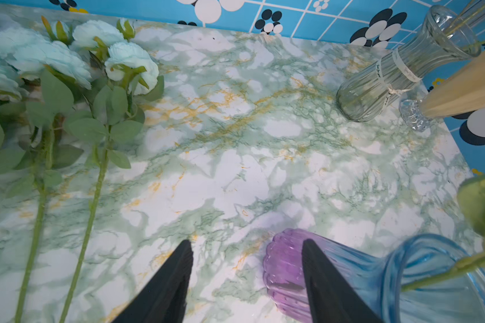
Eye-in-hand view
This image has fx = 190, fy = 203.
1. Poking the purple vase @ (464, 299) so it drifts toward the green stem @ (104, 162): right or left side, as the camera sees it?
right
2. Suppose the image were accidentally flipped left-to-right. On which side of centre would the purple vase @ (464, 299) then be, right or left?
left
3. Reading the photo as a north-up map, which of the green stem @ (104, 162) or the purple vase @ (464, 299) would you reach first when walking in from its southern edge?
the purple vase
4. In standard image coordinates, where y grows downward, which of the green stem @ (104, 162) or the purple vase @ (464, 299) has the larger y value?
the purple vase
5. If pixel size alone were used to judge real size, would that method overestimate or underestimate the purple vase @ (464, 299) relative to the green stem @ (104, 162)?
overestimate
